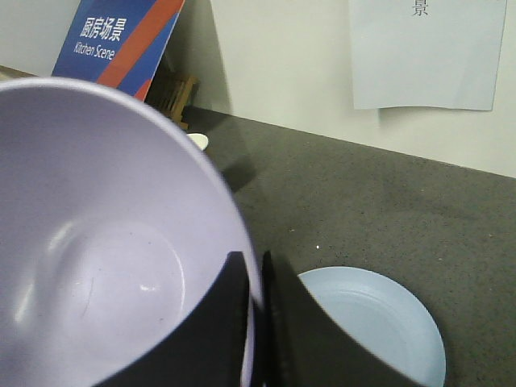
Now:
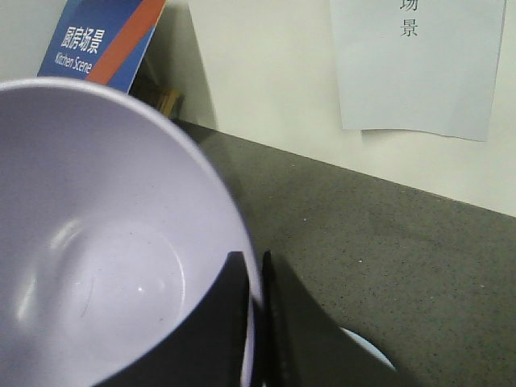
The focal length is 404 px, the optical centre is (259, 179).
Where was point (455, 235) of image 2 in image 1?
[463, 196]
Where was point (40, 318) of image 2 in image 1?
moved
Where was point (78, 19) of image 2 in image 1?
[97, 10]
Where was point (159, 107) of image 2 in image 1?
[175, 94]
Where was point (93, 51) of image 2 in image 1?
[116, 38]
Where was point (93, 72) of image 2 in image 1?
[116, 59]
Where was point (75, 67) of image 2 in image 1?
[96, 54]
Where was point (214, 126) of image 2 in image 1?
[229, 111]
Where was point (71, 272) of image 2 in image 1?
moved
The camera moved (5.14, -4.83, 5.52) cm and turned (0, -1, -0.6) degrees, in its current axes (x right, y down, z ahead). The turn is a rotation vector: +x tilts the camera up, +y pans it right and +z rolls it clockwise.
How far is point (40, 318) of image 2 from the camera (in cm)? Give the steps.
In image 1: it moved, so can't triangulate
Depth ≈ 15.4 cm
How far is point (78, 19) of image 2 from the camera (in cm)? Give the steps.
In image 1: (97, 10)
Lens distortion: small
Without the rotation = (97, 10) rotated by (0, 1, 0.6) degrees = (107, 10)
Parallax in x = 107 - 78 = 29 px
Pixels from centre = 107 - 259 = -152 px
Depth = (focal length × move right - pixels from centre × move ahead) / parallax = (404 × 5.14 - (-152) × 5.52) / 29 = (2076.56 - (-839.04)) / 29 = 2915.6 / 29 = 100.5 cm
